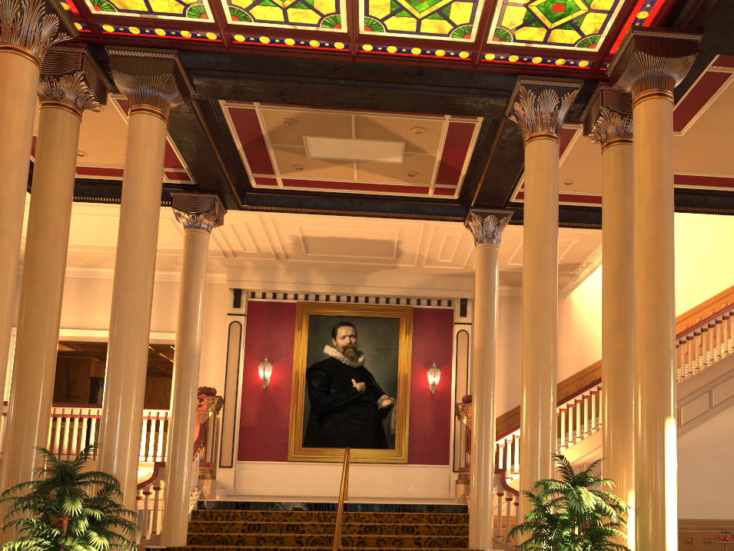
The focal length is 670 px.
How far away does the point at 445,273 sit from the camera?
570 inches

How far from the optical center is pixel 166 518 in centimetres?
890

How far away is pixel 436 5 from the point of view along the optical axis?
6641 mm

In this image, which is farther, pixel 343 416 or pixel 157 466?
pixel 343 416

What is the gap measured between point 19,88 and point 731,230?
14.9 meters

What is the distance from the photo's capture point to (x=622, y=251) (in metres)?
6.64

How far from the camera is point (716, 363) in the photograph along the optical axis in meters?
10.8

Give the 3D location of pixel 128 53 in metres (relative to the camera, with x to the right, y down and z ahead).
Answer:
(-2.26, -2.04, 7.07)

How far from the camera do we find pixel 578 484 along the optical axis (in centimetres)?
535

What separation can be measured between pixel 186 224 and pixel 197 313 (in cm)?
131

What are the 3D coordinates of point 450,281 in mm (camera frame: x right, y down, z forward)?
(1791, 133, 14617)

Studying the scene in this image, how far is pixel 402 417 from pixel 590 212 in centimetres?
595

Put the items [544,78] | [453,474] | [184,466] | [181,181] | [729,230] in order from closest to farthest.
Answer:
[544,78], [184,466], [181,181], [453,474], [729,230]

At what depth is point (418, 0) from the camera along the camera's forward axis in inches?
260

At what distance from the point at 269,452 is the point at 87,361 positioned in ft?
19.5

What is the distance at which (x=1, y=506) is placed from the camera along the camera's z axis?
5.95 m

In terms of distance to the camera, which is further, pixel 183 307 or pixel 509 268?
pixel 509 268

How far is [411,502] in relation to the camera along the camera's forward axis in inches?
414

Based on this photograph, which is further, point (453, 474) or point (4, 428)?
point (453, 474)

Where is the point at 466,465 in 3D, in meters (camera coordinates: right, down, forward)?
(1.62, 3.01, 10.30)

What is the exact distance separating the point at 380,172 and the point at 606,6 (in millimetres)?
4107

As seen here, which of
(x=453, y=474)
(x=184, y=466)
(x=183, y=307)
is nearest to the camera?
(x=184, y=466)

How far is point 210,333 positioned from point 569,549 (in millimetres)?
11283
